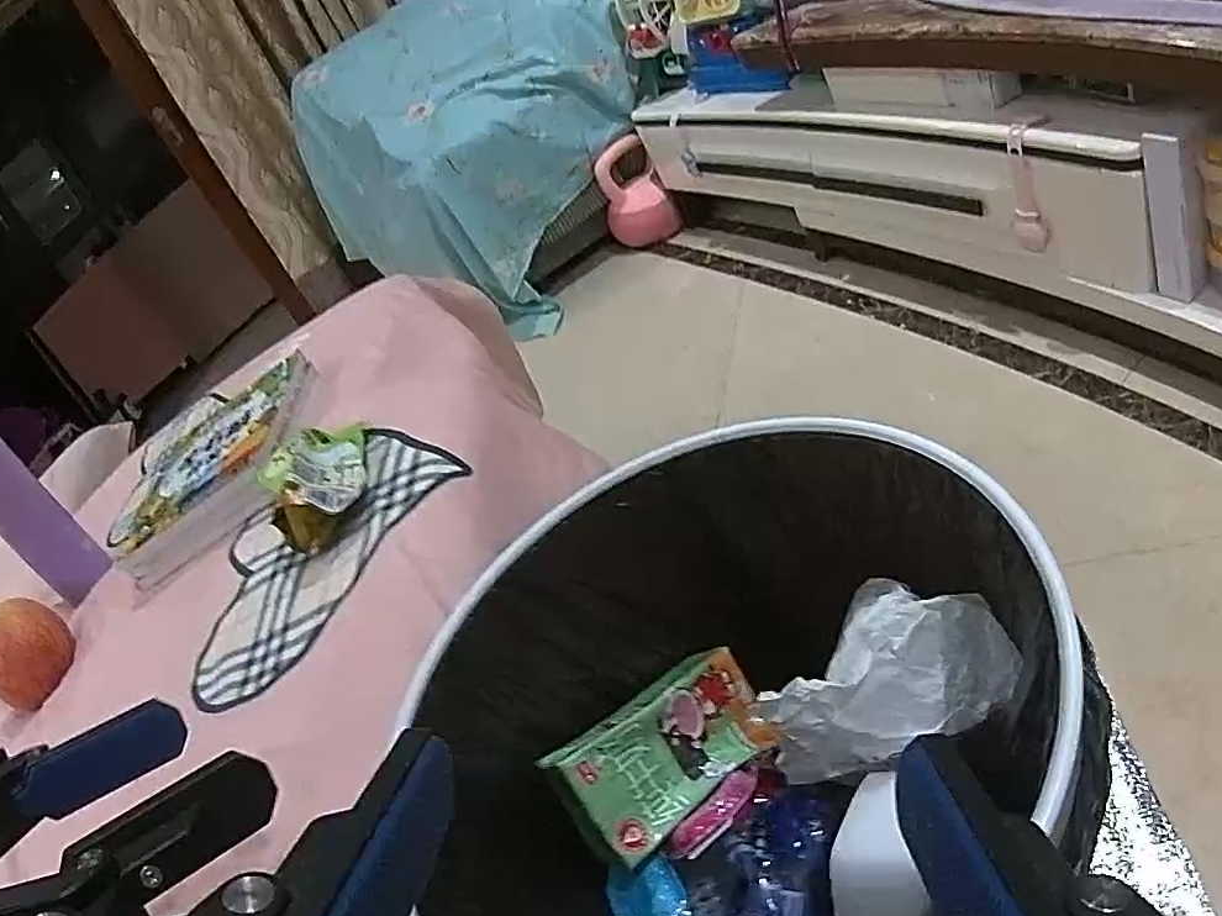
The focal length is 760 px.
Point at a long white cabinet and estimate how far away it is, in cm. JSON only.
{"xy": [962, 183], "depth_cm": 89.4}
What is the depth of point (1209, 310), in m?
0.71
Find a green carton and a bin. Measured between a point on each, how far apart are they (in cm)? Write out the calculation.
Green carton: pixel (659, 763), depth ≈ 26.6 cm
Bin: pixel (752, 745), depth ≈ 27.5 cm
Difference in the image plane ≈ 3.5 cm
Depth difference = 27.5 - 26.6 = 0.9 cm
Distance = √(difference in the image plane² + depth difference²) = √(3.5² + 0.9²) = 3.6 cm
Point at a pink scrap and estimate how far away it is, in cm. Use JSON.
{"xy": [715, 812], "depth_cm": 26.0}
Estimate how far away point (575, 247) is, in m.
1.70
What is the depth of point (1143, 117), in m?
0.66
